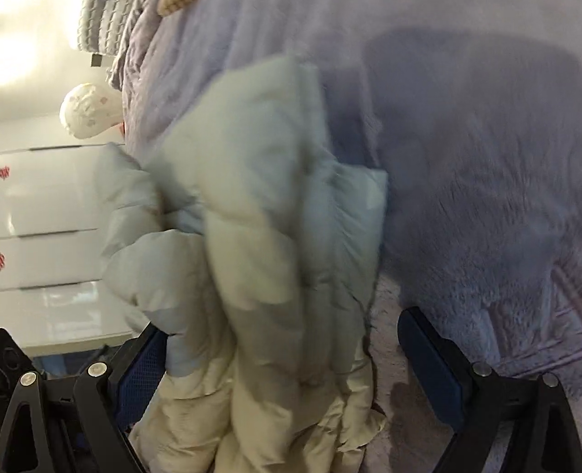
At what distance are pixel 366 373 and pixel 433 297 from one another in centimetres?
5.5

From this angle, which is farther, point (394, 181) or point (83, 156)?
point (83, 156)

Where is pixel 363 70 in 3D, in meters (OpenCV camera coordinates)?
(0.034, -0.076, 0.110)

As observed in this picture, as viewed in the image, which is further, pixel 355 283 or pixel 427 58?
pixel 355 283

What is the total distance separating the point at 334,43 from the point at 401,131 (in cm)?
6.3

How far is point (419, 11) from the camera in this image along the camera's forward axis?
7.6 cm

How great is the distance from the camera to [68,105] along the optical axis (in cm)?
140.0

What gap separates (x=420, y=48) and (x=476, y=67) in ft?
0.086

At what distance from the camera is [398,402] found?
0.393ft

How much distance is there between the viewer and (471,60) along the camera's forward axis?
0.222 feet

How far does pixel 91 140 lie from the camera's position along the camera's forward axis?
1.783 meters

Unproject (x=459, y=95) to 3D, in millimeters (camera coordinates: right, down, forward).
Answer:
(61, -50, 78)

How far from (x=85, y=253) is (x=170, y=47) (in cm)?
161.4

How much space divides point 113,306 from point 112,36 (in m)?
1.702

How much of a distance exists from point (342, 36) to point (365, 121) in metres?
0.051

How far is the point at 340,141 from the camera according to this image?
13.2cm

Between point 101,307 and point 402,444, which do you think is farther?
point 101,307

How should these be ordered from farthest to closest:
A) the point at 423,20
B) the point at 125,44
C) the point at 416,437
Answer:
the point at 125,44 > the point at 416,437 > the point at 423,20

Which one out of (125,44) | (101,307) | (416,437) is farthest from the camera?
(101,307)

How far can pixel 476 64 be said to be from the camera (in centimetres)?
6.7

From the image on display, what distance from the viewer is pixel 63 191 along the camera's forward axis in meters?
1.557

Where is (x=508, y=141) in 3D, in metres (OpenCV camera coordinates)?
(0.075, -0.032, 0.071)

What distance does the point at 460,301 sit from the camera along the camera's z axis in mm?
96
